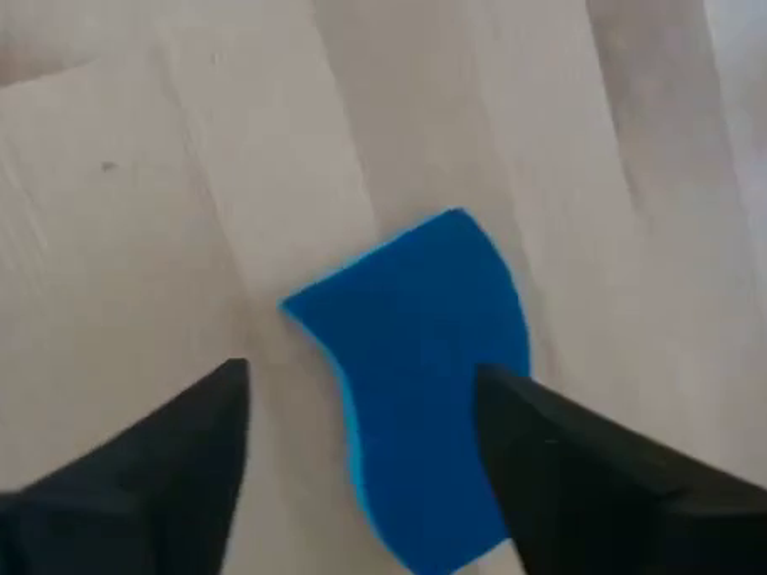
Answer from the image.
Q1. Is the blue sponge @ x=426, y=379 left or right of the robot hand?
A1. right

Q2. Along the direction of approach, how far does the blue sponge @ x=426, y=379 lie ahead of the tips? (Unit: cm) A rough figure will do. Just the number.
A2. 6

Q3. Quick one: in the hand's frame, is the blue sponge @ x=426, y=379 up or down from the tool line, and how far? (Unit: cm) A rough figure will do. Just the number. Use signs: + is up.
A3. -3

